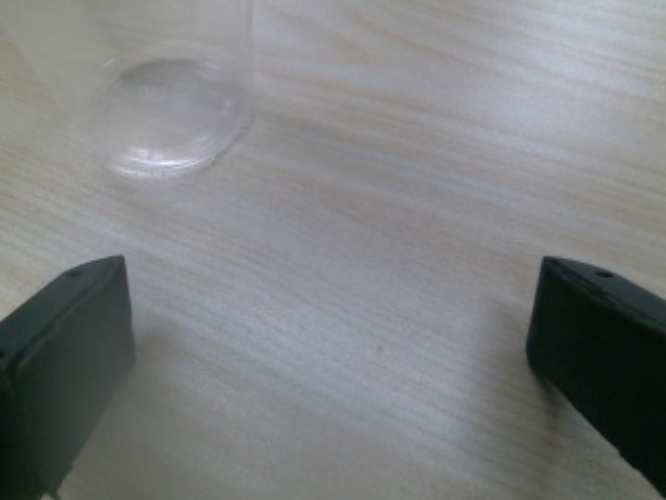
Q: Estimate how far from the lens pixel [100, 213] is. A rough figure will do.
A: The depth is 11 cm.
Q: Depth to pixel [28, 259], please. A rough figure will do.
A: It's roughly 10 cm from the lens.
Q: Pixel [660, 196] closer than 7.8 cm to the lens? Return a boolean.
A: False
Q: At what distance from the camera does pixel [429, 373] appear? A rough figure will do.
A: Around 10 cm.
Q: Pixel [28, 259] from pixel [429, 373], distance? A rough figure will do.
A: roughly 10 cm
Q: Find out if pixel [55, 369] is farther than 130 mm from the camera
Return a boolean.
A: False
